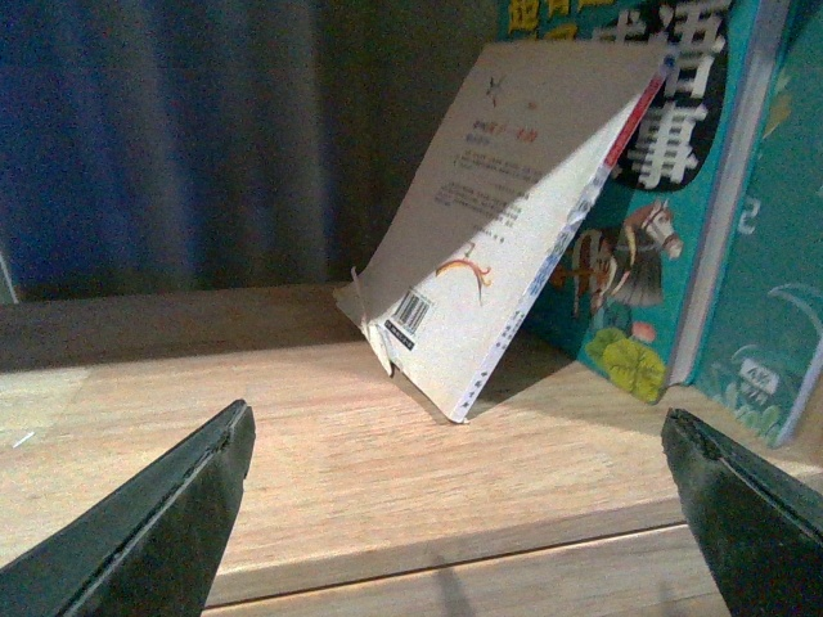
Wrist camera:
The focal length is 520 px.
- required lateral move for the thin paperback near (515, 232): right
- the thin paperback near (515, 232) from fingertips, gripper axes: right 4.4 cm, down 2.4 cm, forward 16.8 cm
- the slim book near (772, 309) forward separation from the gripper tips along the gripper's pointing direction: 12.8 cm
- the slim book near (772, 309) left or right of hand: right
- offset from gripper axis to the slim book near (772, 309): right 15.9 cm, down 4.6 cm
